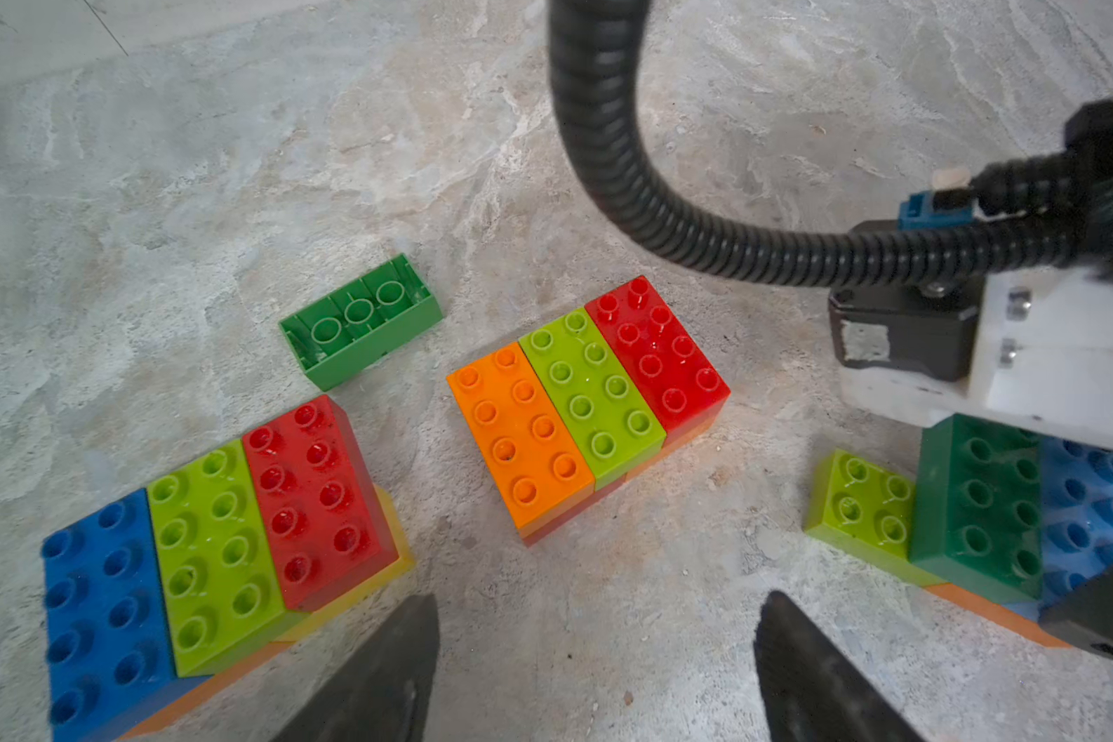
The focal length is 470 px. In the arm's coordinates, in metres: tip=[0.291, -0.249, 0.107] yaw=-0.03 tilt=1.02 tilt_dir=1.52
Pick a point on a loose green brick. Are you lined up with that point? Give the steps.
Loose green brick: pixel (362, 321)
Where the gripper would land, going straight down: (592, 627)
Offset right in the image ≈ -0.104 m
Offset up in the image ≈ 0.113 m
Image right, in the arm's axes = (cos(yaw), sin(yaw)) = (cos(-0.03), sin(-0.03)) = (1.000, -0.030)
Image up, in the arm's axes = (-sin(yaw), cos(yaw)) = (0.030, 1.000)
Move = offset right × image right + offset up × image up = -0.104 × (1.000, -0.030) + 0.113 × (0.030, 1.000) = (-0.101, 0.116) m
Goal = tip + move = (0.291, -0.249) + (-0.101, 0.116) = (0.190, -0.133) m
Length of the move = √((-0.101)² + 0.116²) = 0.154 m
Lined up (within 0.02 m)? 0.154 ≥ 0.02, so no
